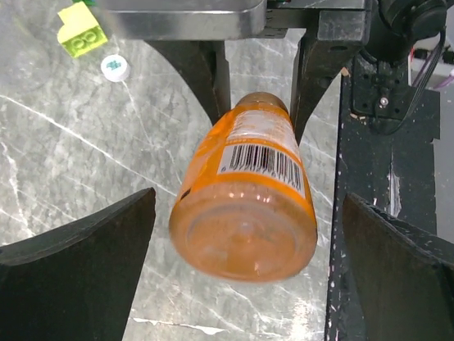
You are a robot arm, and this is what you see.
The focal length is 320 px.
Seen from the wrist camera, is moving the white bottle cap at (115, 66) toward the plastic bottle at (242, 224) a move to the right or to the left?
right
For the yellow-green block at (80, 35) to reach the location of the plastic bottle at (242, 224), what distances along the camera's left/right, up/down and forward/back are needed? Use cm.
right: 20.5, down: 17.1 and back: 25.2
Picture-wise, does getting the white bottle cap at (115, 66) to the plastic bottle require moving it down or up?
down
